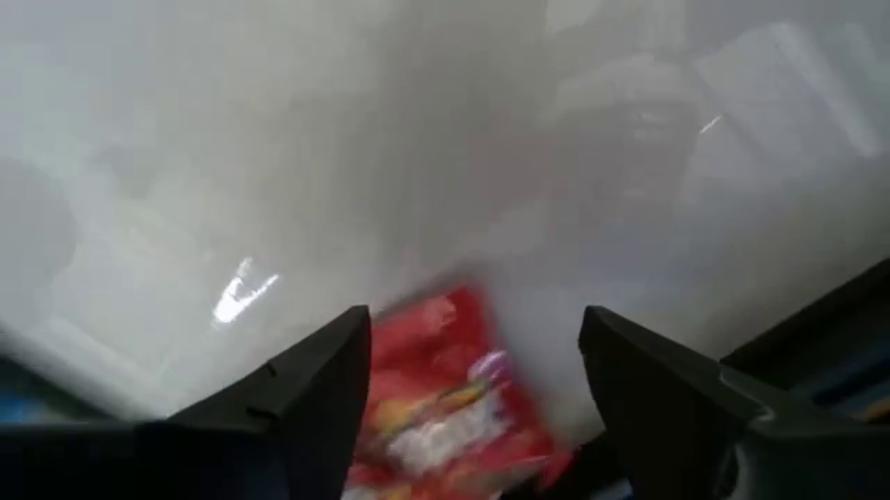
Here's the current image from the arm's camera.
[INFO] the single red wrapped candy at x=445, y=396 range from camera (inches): 5
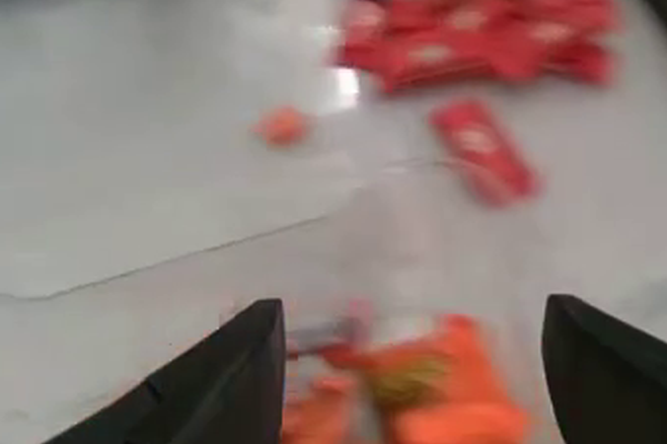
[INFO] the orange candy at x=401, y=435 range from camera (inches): 11
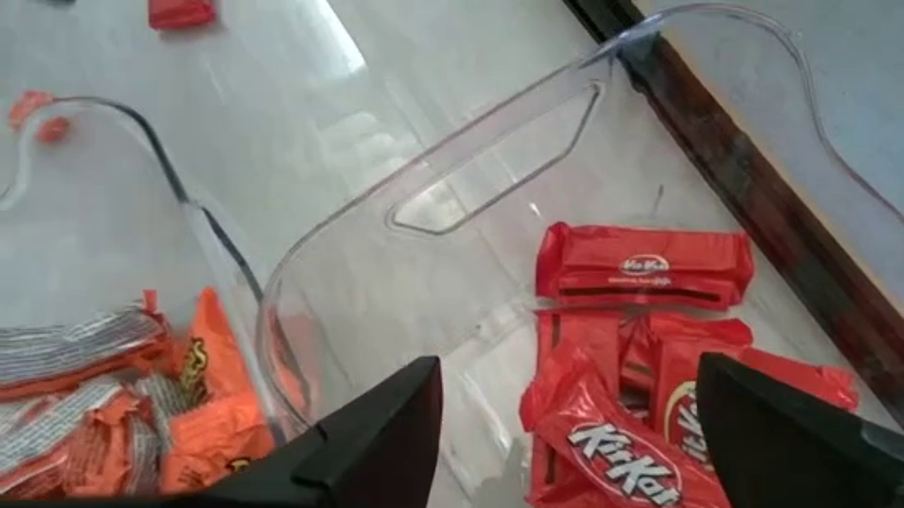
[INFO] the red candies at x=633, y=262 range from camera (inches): 8
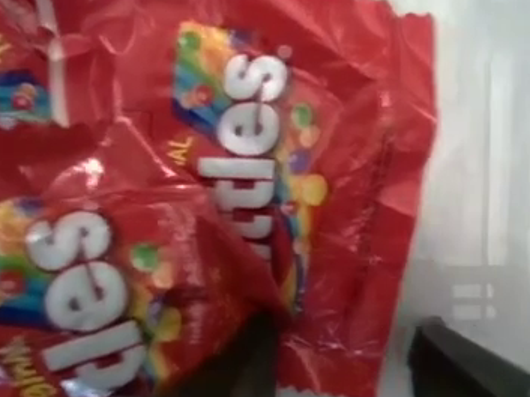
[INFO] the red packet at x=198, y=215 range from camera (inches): 4
